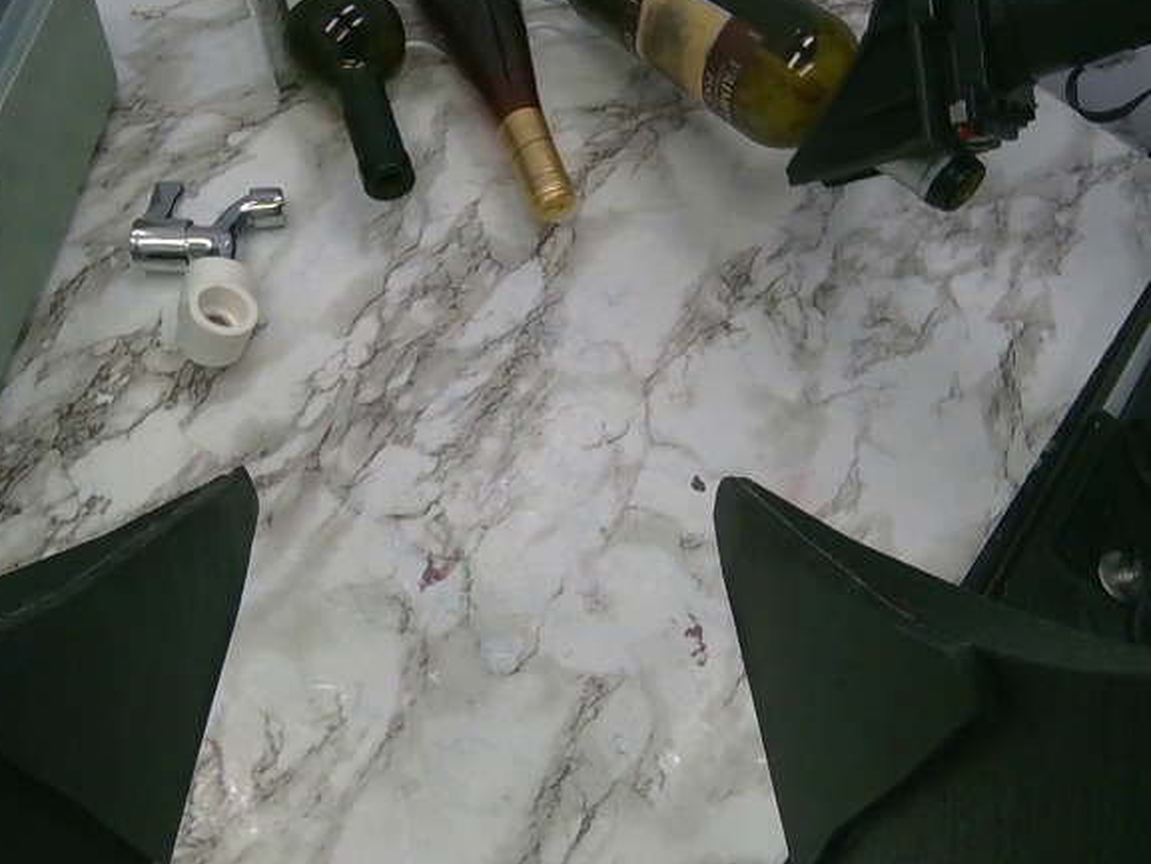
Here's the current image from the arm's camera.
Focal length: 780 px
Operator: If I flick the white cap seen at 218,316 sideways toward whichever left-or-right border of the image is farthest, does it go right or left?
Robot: Right
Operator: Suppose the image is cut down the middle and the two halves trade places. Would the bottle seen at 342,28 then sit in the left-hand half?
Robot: No
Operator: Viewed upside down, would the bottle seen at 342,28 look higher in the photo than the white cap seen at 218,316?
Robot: No
